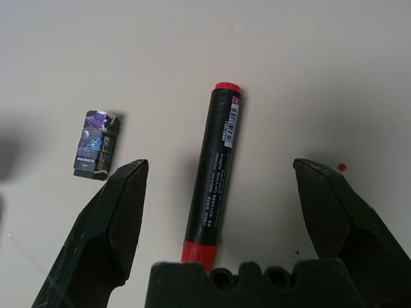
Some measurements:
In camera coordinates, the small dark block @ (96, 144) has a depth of 6.2 in.
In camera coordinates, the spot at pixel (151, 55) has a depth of 6.6 in.
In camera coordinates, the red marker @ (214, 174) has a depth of 5.5 in.
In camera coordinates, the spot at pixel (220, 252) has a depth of 5.7 in.
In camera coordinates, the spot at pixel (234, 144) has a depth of 6.0 in.
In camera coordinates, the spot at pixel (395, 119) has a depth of 5.2 in.
